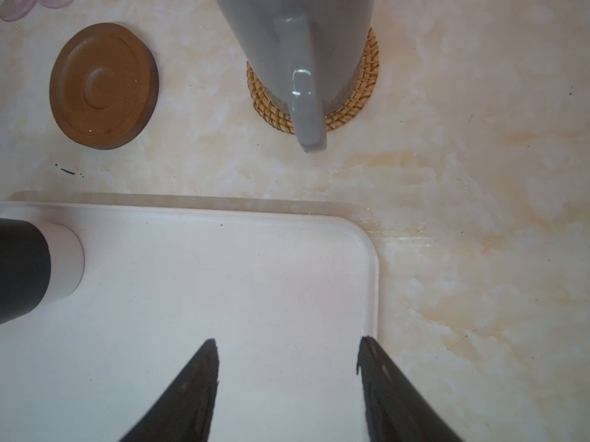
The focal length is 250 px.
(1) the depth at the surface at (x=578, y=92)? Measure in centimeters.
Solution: Roughly 17.5 centimeters.
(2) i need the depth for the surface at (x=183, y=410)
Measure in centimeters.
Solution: Roughly 6.6 centimeters.
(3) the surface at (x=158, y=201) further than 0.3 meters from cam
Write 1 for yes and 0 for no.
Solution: 0
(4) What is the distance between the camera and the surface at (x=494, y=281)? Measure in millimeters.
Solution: Roughly 182 millimeters.
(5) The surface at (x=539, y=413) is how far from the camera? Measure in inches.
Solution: Roughly 7.0 inches.
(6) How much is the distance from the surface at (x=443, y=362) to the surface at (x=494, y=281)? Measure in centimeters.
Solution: Roughly 6.6 centimeters.
